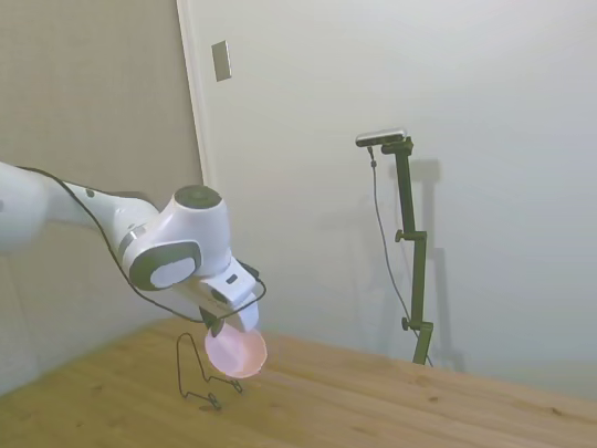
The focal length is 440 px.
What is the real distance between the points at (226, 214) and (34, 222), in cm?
26.9
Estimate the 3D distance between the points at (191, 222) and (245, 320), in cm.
20.1
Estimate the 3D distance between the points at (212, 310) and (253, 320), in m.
0.08
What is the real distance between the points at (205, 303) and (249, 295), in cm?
10.2
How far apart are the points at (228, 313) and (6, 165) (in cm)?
40.9
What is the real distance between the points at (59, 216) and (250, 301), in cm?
32.1
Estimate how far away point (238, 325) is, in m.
0.75
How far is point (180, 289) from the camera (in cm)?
82.3
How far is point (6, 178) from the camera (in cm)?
45.6
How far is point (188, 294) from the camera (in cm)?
81.4
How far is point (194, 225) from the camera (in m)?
0.62
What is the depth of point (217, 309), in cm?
77.0
